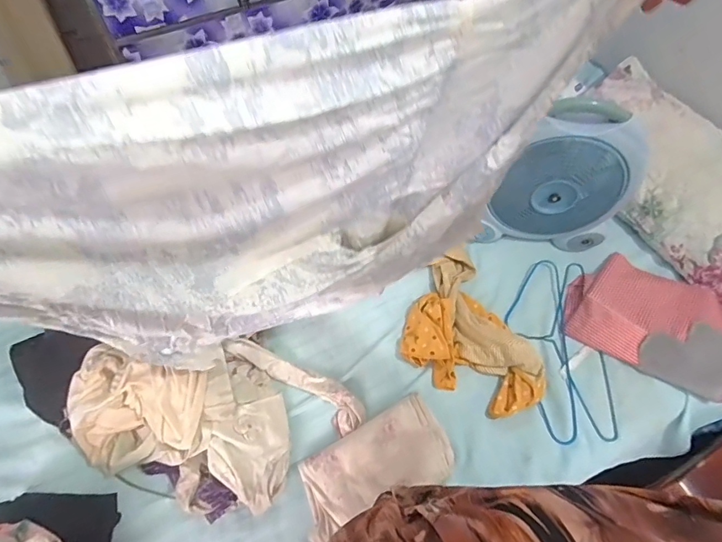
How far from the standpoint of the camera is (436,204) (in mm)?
435

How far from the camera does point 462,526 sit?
10.60 inches

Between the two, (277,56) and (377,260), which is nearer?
(277,56)

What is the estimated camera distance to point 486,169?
1.301ft

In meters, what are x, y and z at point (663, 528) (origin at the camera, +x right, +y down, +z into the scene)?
(0.167, 0.142, 0.235)

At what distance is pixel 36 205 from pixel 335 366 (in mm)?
664

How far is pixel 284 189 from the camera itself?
38.1 cm

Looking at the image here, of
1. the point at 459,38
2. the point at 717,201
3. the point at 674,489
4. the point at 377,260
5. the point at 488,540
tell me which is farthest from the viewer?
the point at 717,201

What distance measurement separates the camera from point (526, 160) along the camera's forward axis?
889 millimetres

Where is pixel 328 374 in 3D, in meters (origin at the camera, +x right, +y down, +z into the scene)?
(-0.066, 0.212, 0.893)

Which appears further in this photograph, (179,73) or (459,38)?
(459,38)

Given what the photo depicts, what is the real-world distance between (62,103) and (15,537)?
0.70 m

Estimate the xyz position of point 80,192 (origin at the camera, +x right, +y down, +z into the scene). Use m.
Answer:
(-0.194, -0.054, 0.307)

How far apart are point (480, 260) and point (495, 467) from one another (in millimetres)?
441

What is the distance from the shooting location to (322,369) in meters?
0.90

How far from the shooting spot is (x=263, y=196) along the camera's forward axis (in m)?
0.38

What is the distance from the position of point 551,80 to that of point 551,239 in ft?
2.59

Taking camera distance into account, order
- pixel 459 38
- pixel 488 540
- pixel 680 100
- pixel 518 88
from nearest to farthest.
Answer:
pixel 488 540, pixel 459 38, pixel 518 88, pixel 680 100

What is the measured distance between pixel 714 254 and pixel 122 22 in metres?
1.73

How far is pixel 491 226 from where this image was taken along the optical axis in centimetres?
101.8

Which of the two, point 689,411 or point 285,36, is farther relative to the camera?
point 689,411

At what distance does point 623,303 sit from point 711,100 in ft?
1.84

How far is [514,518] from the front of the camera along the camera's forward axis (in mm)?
262
